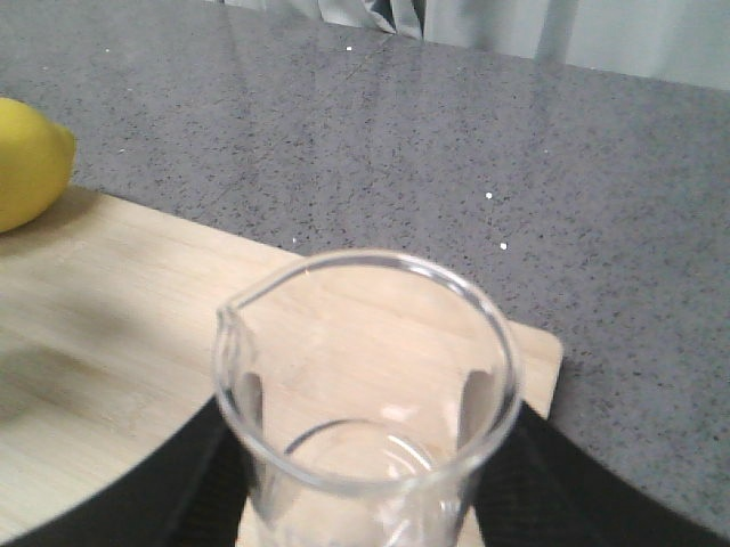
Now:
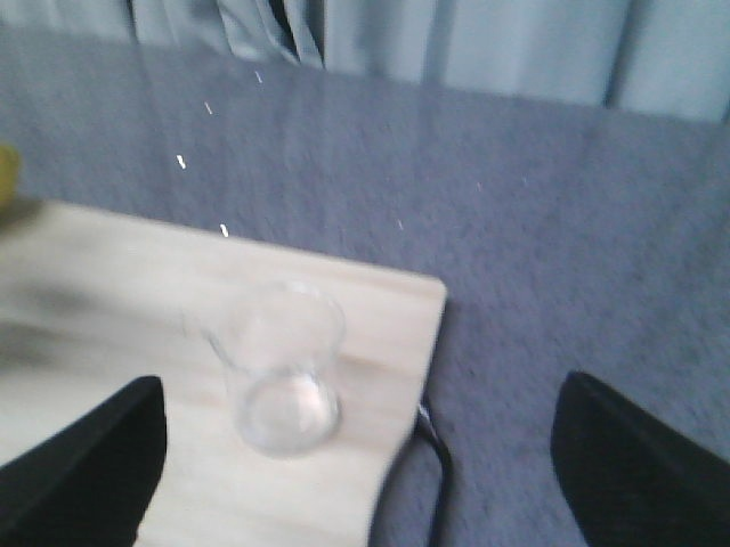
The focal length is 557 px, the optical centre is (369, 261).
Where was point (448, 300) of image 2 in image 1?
[563, 361]
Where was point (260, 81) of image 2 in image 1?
[350, 52]
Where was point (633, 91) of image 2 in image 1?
out of view
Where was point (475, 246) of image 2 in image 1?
[600, 283]
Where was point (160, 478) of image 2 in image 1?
on the gripper
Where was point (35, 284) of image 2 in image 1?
[78, 300]
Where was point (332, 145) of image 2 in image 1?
[427, 136]
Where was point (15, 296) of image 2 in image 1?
[54, 314]
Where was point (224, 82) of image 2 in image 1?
[311, 55]
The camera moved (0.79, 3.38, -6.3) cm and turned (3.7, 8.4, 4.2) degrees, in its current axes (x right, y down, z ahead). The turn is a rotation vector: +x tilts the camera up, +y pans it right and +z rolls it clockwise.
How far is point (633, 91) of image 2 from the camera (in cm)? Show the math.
Match in image 1: out of view, so can't triangulate
Depth ≈ 55.0 cm
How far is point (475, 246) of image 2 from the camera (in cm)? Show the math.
Match in image 1: (600, 283)
Lens distortion: small
Without the rotation = (600, 283) rotated by (-3.7, -8.4, -4.2) degrees = (512, 304)
Disparity in y = 304 − 246 = 58 px
Pixels from centre = 304 − 261 = 43 px
Depth = (focal length × move down − pixels from centre × move ahead) ÷ disparity = (557 × 3.38 − 43 × (-6.3)) ÷ 58 = (1882.66 − (-270.9)) ÷ 58 = 2153.56 ÷ 58 = 37.1 cm
